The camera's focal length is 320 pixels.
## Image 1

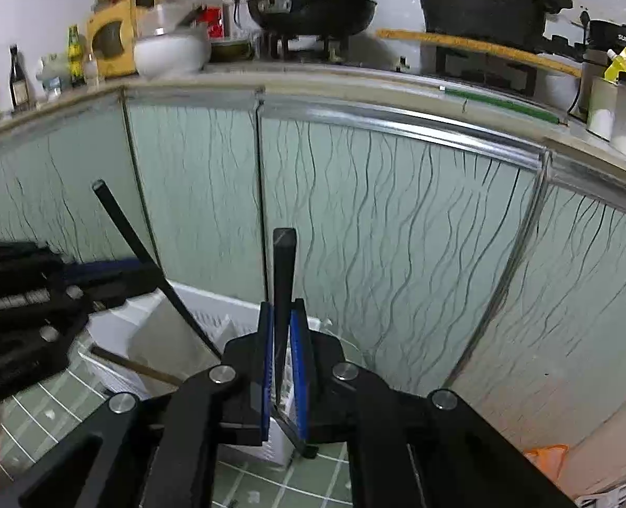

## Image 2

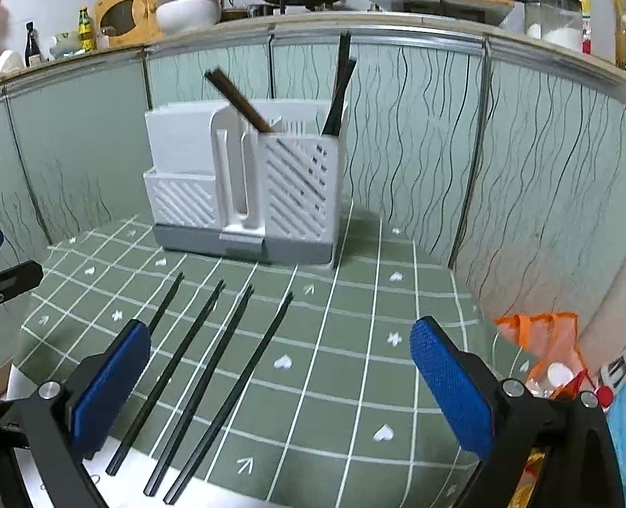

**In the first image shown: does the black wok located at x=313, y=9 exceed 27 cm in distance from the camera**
Yes

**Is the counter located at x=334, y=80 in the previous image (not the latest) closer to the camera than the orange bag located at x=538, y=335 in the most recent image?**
Yes

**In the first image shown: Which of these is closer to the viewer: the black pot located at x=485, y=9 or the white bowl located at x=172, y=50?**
The black pot

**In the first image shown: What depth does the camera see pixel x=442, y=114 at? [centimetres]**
36.0 cm

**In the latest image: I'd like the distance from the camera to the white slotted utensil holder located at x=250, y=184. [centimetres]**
34.1 cm

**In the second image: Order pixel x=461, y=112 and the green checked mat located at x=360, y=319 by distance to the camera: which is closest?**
The green checked mat located at x=360, y=319

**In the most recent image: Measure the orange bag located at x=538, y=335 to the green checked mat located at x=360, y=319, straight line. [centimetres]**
46.2 cm

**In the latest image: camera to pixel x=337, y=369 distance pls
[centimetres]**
27.3 cm

